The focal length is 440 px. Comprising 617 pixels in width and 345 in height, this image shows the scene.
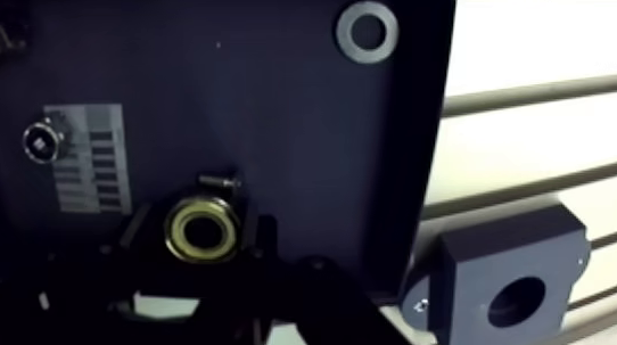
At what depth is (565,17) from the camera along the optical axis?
0.535 feet

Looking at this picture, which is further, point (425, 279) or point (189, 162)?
point (425, 279)

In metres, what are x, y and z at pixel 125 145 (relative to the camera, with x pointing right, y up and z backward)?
(-0.073, 0.011, -0.165)

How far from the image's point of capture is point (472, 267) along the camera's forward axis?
0.184m

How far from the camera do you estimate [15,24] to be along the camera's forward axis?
0.431 ft

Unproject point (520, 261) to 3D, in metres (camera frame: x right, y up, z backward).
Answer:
(0.101, -0.041, -0.186)

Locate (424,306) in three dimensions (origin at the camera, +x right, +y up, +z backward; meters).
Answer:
(0.060, -0.069, -0.213)

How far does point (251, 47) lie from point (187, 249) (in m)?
0.086

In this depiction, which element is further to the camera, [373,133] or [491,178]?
[491,178]

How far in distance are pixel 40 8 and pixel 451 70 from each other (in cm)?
16.8

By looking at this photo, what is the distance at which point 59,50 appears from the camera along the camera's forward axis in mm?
146

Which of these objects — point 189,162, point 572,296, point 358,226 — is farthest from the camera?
point 572,296

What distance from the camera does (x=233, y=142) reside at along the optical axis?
17.0 centimetres

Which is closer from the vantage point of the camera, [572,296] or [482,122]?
[482,122]

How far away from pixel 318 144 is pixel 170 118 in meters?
0.059

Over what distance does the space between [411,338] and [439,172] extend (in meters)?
0.109

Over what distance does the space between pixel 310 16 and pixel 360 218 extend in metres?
0.088

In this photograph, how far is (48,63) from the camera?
0.484 ft

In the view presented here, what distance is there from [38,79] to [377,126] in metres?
0.140

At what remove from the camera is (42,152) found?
15.4 centimetres

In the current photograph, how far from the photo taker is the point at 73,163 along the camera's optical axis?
6.53 inches

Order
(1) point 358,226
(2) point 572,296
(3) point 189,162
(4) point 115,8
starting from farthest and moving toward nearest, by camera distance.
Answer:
(2) point 572,296 → (1) point 358,226 → (3) point 189,162 → (4) point 115,8

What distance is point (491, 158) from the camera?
189mm
